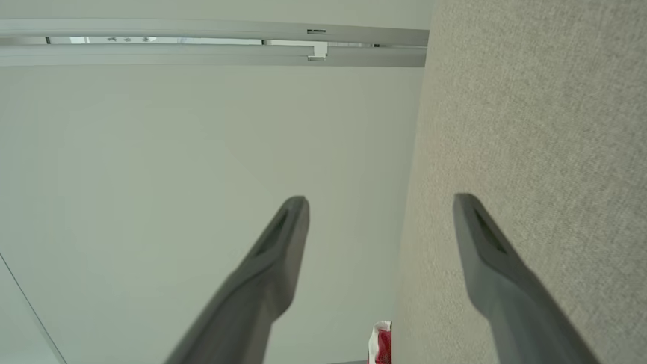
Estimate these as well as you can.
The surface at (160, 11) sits 61.6 cm from the camera.
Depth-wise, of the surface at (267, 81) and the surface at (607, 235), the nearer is the surface at (607, 235).
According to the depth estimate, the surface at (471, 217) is 9.6 cm from the camera.
